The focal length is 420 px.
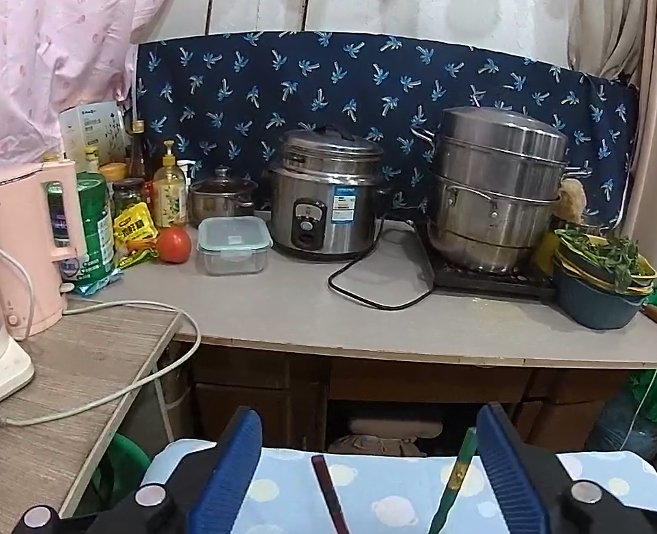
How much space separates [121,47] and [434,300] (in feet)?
3.265

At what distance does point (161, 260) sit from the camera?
34.38 inches

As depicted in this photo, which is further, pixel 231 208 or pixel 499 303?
pixel 231 208

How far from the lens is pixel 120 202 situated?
88.4cm

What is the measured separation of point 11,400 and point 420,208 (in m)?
1.093

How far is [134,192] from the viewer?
90.2 centimetres

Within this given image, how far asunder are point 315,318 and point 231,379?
250mm

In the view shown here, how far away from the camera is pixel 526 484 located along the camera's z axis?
0.239ft

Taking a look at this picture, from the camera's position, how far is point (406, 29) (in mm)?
1059

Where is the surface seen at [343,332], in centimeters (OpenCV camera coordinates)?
(2.3, 10.6, 67.5)

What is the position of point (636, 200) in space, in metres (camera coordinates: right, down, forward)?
(0.860, -0.208, 0.947)

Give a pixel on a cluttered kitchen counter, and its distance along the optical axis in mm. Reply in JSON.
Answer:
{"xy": [434, 328], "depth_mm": 704}

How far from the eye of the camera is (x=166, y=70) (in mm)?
1038

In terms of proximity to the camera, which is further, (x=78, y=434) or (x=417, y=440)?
(x=417, y=440)

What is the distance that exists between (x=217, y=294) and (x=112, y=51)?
712 millimetres

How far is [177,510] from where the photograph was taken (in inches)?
2.80

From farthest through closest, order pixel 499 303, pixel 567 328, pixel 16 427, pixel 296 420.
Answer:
pixel 296 420
pixel 499 303
pixel 567 328
pixel 16 427

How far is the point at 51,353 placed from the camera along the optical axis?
0.503 m
